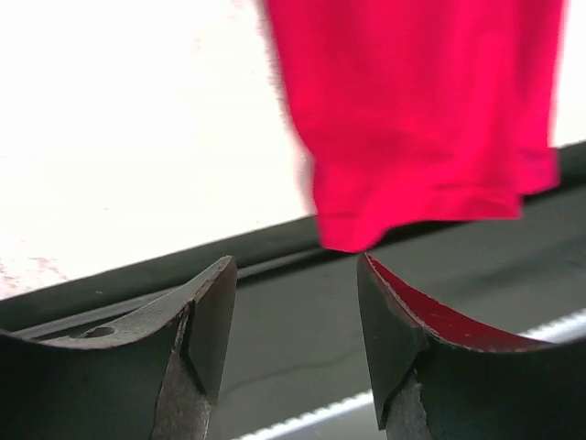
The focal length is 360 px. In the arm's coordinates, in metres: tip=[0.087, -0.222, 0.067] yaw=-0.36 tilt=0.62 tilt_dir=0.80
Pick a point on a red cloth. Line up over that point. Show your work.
Red cloth: pixel (419, 100)
Where the gripper would land: (266, 222)
Error right in the image ≈ 0.086 m
Error up in the image ≈ 0.066 m
Image right, in the arm's axes = (cos(yaw), sin(yaw)) = (cos(-0.36), sin(-0.36)) = (0.936, -0.352)
Image up, in the arm's axes = (-sin(yaw), cos(yaw)) = (0.352, 0.936)
Move = error right * image right + error up * image up = 0.086 * (0.936, -0.352) + 0.066 * (0.352, 0.936) = (0.104, 0.032) m
Target = tip + move = (0.087, -0.222) + (0.104, 0.032) = (0.191, -0.190) m
Length of the move = sqrt(0.104^2 + 0.032^2) = 0.109 m
Lined up to begin with (within 0.02 m)? 0.109 >= 0.02, so no
